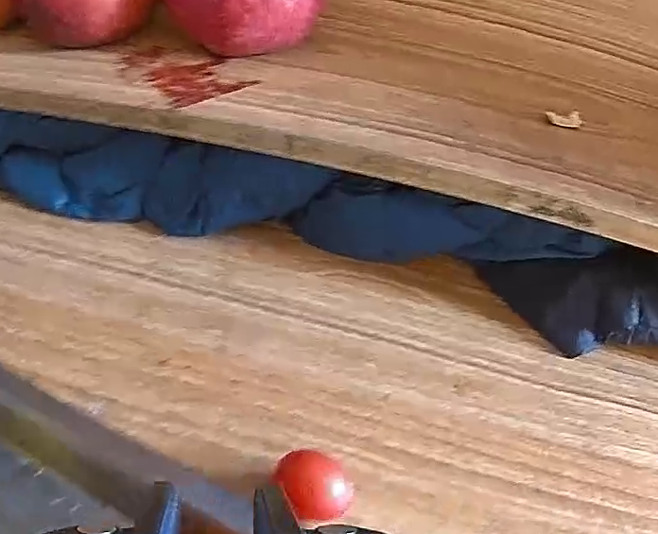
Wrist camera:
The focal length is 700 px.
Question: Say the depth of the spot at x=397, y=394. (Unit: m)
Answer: Roughly 0.259 metres from the viewpoint.

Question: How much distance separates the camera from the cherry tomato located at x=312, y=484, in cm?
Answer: Estimated at 20.7 centimetres.

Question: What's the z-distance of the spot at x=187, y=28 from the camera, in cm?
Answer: Around 30.1 centimetres.

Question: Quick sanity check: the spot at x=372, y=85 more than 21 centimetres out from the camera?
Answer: yes

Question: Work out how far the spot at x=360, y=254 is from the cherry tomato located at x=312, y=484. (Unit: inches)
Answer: Looks like 5.0 inches.

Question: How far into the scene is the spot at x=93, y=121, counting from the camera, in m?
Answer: About 0.284 metres from the camera.

